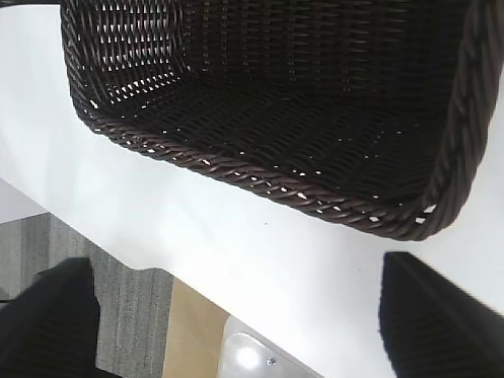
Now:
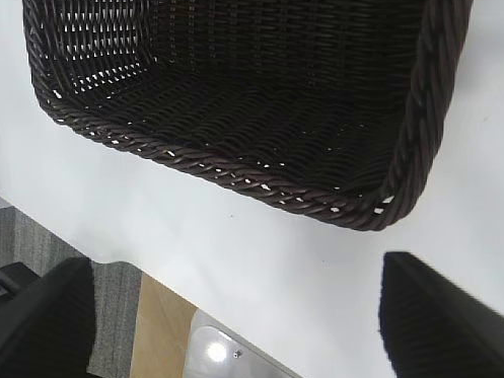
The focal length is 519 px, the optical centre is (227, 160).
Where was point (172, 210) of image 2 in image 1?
[206, 217]
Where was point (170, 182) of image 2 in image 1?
[204, 190]
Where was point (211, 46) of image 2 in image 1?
[244, 54]
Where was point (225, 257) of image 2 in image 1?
[259, 265]
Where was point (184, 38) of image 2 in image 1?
[217, 46]
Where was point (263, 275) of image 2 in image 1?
[298, 283]
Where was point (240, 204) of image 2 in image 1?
[276, 212]
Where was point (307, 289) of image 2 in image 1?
[344, 298]
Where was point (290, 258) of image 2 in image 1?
[326, 267]
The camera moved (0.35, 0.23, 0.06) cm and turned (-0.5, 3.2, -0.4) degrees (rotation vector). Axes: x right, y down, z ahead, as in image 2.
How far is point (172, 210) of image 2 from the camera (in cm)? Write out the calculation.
Match in image 1: (206, 217)
Lens distortion: small
Without the rotation = (206, 217) rotated by (0.5, -3.2, 0.4) degrees = (177, 212)
Parallax in x = 177 − 172 = 5 px, too small to triangulate
Depth ≈ 44.9 cm
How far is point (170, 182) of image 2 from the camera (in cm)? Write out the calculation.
Match in image 1: (204, 190)
Lens distortion: small
Without the rotation = (204, 190) rotated by (0.5, -3.2, 0.4) degrees = (175, 185)
Parallax in x = 175 − 170 = 5 px, too small to triangulate
Depth ≈ 44.6 cm
